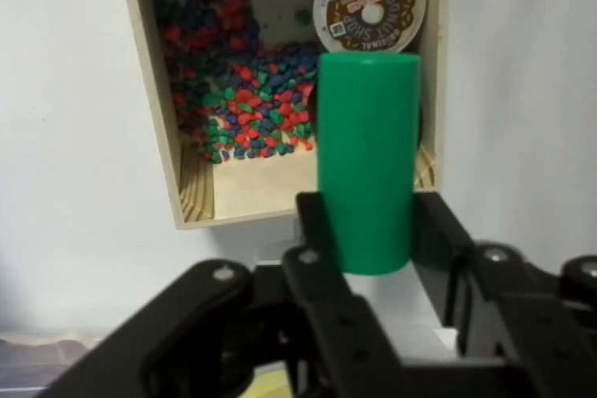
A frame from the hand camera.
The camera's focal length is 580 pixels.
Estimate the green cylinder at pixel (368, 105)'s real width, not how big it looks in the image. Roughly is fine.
~27mm

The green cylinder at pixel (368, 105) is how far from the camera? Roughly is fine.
~156mm

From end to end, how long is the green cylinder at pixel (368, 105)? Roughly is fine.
~61mm

